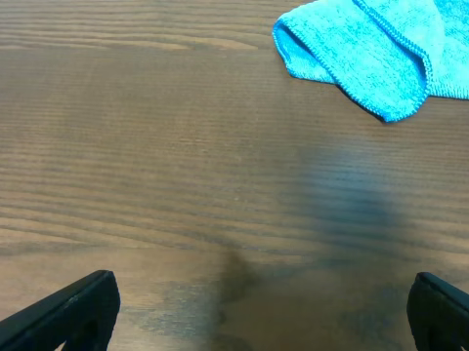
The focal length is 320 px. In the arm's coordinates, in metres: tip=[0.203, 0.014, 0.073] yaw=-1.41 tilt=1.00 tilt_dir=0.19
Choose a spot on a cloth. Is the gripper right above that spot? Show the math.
Cloth: pixel (402, 50)
Going straight down, the gripper lands at: (265, 321)
Error right in the image ~ 0.105 m
Error up in the image ~ 0.189 m
Image right, in the arm's axes = (cos(yaw), sin(yaw)) = (cos(-1.41), sin(-1.41)) = (0.160, -0.987)
Image up, in the arm's axes = (-sin(yaw), cos(yaw)) = (0.987, 0.160)
Move = error right * image right + error up * image up = 0.105 * (0.160, -0.987) + 0.189 * (0.987, 0.160) = (0.203, -0.073) m
Goal = tip + move = (0.203, 0.014) + (0.203, -0.073) = (0.406, -0.059) m
Distance to move = sqrt(0.203**2 + (-0.073)**2) = 0.216 m
Lined up (within 0.02 m)? 0.216 >= 0.02, so no
